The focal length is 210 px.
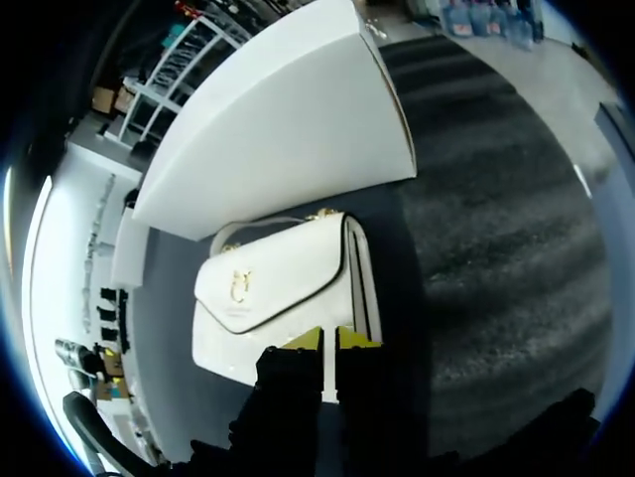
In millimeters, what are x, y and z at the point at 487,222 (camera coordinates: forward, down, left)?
(136, -20, -131)

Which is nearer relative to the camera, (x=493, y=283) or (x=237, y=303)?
(x=493, y=283)

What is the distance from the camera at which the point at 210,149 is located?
13.5 centimetres

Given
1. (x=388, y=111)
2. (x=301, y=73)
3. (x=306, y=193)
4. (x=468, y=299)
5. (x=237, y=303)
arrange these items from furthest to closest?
(x=306, y=193), (x=237, y=303), (x=468, y=299), (x=388, y=111), (x=301, y=73)

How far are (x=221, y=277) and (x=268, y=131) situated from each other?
0.139 meters

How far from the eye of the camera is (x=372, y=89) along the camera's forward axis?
9.6 cm

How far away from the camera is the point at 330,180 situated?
0.192m

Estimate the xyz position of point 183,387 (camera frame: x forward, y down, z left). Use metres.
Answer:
(0.301, 0.309, 0.320)

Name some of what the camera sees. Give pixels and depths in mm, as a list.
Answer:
- box [279,119]: 118 mm
- bag [279,288]: 143 mm

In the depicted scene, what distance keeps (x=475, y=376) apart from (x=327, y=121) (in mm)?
219

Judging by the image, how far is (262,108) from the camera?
4.23 inches

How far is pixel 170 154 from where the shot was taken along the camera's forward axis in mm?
150

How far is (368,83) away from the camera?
3.63 inches

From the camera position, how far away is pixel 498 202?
13.3 cm

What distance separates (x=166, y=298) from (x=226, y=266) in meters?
0.391

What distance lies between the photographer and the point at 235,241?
0.280 meters

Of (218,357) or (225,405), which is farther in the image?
(225,405)

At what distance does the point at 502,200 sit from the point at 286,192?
210 millimetres
